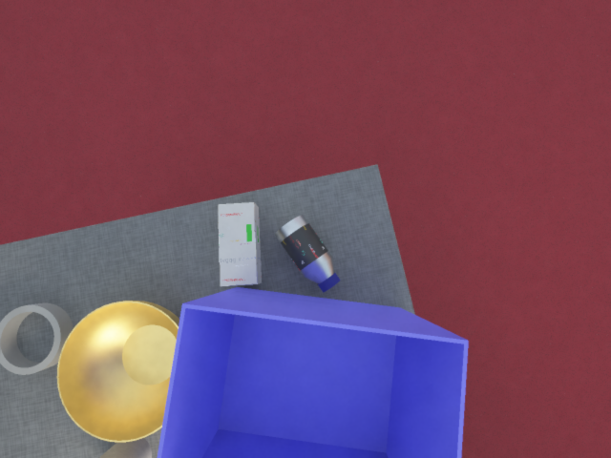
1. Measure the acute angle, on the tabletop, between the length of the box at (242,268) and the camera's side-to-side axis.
87°
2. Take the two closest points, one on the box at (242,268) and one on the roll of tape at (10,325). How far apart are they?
0.23 meters
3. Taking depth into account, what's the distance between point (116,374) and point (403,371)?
0.40 meters
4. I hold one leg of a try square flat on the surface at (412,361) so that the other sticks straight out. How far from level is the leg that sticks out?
0°
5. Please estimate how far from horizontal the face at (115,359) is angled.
35°
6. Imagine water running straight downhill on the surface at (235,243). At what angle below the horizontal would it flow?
0°
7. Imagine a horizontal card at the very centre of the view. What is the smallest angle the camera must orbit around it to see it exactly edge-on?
83°
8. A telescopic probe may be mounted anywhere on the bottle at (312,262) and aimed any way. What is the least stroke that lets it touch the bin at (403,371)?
0.01 meters
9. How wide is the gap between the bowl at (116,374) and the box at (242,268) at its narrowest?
0.07 meters
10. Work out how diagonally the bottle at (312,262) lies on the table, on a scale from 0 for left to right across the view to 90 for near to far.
55°
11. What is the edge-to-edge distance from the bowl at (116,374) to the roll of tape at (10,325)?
0.04 meters
